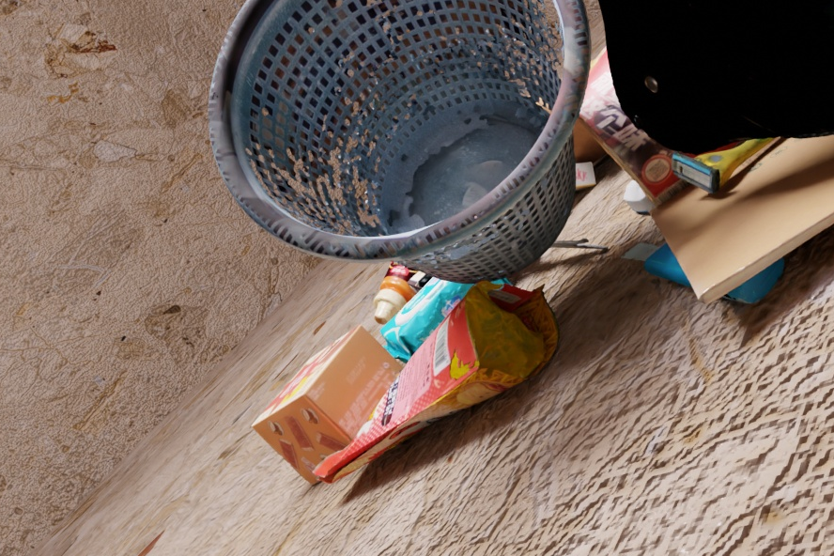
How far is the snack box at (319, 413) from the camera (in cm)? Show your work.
Edges: (376, 339), (276, 453)
Actual size across the view: about 13.2 cm
Apparent size = sqrt((376 - 276)^2 + (453 - 339)^2) = 152 px
Focal length: about 860 px
Depth = focal length * actual size / apparent size = 860 * 13.2 / 152 = 74.7 cm
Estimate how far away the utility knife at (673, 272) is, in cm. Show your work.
Edges: (623, 257), (779, 278)
Actual size across the view: about 9.6 cm
Apparent size = sqrt((779 - 623)^2 + (278 - 257)^2) = 157 px
Depth = focal length * actual size / apparent size = 860 * 9.6 / 157 = 52.6 cm
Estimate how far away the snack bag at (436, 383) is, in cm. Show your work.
Edges: (512, 286), (328, 482)
Actual size across the view: about 19.9 cm
Apparent size = sqrt((512 - 328)^2 + (482 - 286)^2) = 269 px
Depth = focal length * actual size / apparent size = 860 * 19.9 / 269 = 63.6 cm
